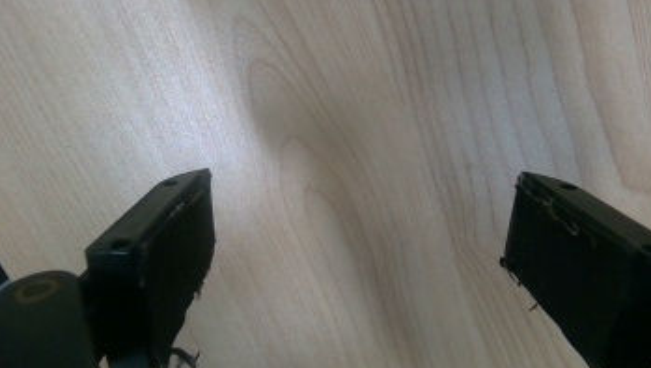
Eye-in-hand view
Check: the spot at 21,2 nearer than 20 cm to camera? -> Yes.
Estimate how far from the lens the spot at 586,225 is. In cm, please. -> 7.5
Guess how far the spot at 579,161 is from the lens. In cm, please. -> 16.0
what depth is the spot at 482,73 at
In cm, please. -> 14.8
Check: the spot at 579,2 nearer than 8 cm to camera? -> No.
